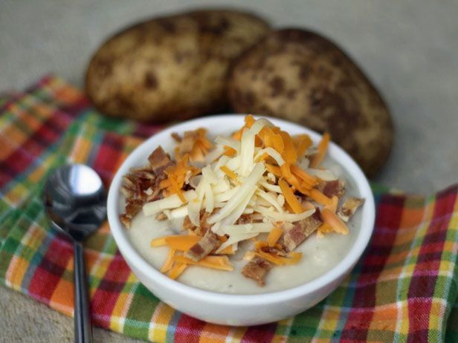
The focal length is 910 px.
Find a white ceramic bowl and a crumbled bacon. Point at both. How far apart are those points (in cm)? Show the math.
White ceramic bowl: at (230, 301), depth ≈ 38.6 cm
Crumbled bacon: at (300, 231), depth ≈ 40.4 cm
Difference in the image plane ≈ 4.3 cm
Depth difference = 40.4 - 38.6 = 1.8 cm
Total distance = sqrt(difference in the image plane^2 + depth difference^2) = sqrt(4.3^2 + 1.8^2) = 4.7 cm
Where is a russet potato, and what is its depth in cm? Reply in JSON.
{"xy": [170, 65], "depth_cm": 54.1}
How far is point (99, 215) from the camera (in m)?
0.48
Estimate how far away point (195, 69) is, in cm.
54.5
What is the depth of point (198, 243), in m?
0.40
